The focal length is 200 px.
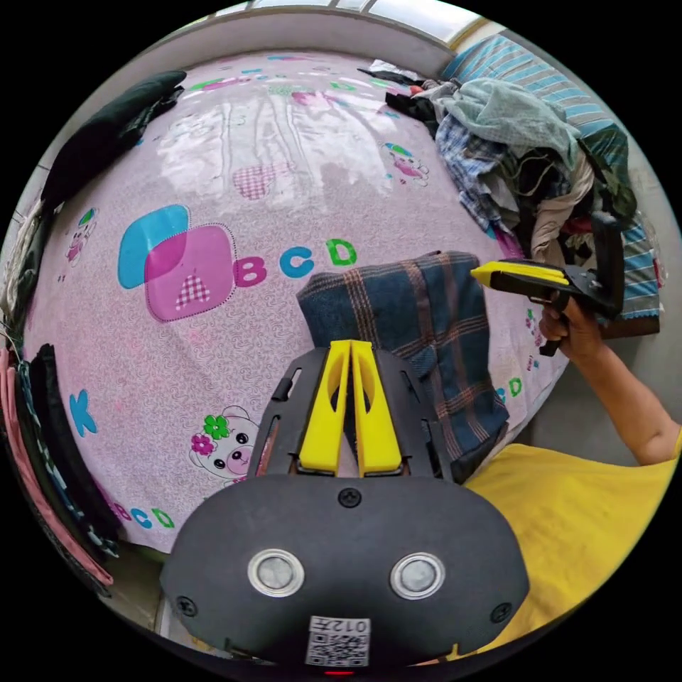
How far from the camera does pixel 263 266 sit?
290 mm

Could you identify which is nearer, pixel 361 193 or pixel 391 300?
pixel 391 300

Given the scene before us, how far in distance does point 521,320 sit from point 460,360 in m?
0.417

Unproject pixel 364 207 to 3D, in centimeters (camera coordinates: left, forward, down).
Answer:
(-4.1, 34.5, -28.5)

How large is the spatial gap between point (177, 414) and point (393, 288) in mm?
384

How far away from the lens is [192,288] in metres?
0.257

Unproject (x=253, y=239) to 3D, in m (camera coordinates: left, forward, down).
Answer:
(0.154, 0.285, -0.181)

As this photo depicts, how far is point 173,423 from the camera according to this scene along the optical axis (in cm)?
23.9

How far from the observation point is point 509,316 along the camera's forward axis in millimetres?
463

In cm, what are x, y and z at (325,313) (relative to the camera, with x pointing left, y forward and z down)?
(2.4, 23.8, -4.1)

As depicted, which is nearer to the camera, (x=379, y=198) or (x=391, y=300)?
(x=391, y=300)

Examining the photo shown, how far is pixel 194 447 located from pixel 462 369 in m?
0.478

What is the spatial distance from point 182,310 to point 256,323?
0.131 meters

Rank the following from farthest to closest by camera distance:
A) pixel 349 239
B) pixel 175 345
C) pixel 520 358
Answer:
pixel 520 358
pixel 349 239
pixel 175 345

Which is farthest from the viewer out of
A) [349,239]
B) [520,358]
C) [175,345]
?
[520,358]

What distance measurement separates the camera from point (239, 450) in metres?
0.270

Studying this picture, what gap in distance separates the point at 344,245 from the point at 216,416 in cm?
35.5

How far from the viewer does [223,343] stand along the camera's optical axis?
10.71 inches

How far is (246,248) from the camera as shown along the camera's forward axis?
282mm

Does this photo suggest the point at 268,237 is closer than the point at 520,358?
Yes

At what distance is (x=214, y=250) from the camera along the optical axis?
0.873 ft

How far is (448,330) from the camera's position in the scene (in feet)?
0.994

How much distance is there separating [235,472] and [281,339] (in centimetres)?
24.0
